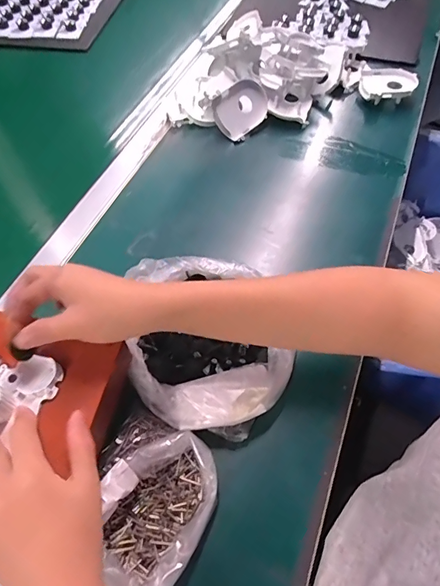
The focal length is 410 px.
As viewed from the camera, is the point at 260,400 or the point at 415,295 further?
the point at 260,400

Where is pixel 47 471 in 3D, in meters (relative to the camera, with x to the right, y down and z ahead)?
(-0.114, 0.118, 0.273)

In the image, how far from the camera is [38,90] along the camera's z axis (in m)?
0.82

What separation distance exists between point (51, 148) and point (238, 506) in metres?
0.85

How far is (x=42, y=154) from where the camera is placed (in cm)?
92.6

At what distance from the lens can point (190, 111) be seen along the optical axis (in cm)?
61.4

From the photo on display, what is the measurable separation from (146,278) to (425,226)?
2.236 ft

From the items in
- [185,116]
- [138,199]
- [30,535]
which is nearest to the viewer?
[30,535]

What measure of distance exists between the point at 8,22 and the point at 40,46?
96mm

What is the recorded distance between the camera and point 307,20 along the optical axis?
74.2 cm

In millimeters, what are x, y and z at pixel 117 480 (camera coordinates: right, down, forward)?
(-82, 150, 332)

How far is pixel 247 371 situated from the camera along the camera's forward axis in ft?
1.24

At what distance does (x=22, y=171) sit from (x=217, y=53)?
57.3 centimetres

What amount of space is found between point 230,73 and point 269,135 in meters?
0.11

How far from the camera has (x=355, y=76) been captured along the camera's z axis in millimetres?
661

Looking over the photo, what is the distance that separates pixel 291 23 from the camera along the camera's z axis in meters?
0.77

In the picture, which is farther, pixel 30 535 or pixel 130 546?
pixel 130 546

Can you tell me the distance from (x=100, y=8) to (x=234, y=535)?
932 millimetres

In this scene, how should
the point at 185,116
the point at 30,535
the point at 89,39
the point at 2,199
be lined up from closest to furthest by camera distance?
1. the point at 30,535
2. the point at 185,116
3. the point at 89,39
4. the point at 2,199

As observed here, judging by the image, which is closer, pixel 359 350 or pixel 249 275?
pixel 359 350

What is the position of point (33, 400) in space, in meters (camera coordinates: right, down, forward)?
(-0.146, 0.085, 0.326)

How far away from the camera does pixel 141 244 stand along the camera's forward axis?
0.51m

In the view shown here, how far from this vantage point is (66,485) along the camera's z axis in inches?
10.80
